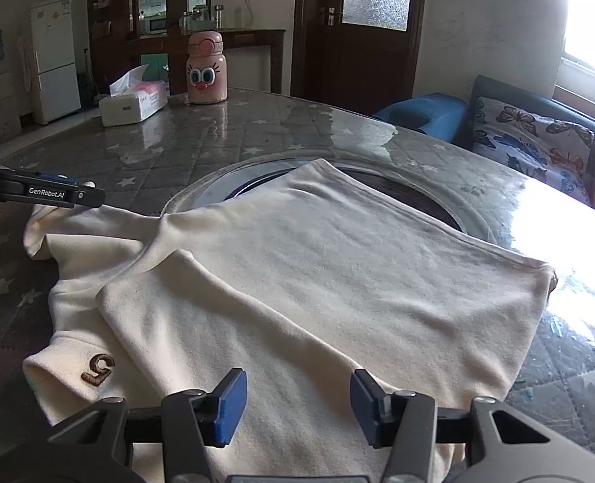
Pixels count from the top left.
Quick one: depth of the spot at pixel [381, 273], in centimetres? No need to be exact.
That's 27 cm.
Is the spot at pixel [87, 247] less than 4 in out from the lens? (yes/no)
No
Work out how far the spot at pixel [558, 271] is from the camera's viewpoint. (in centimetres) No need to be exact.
Somewhere near 29 cm.
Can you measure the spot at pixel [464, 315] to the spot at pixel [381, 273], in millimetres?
That's roughly 71 mm.
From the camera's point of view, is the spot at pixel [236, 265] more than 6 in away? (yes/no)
Yes
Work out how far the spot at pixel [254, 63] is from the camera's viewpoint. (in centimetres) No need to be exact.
232 cm.
